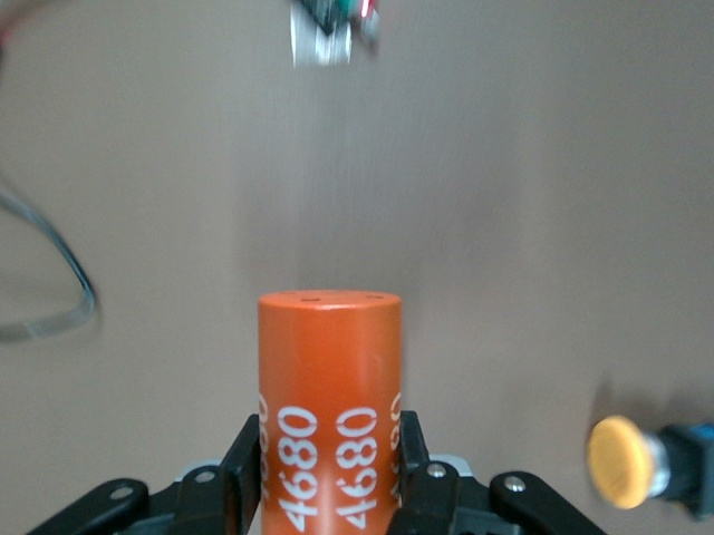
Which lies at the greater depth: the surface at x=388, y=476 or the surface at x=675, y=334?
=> surface at x=675, y=334
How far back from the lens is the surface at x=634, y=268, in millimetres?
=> 219
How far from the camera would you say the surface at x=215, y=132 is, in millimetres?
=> 221
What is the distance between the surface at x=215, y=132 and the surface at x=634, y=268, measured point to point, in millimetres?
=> 225
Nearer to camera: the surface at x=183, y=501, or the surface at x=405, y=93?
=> surface at x=183, y=501
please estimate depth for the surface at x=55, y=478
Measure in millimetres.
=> 219
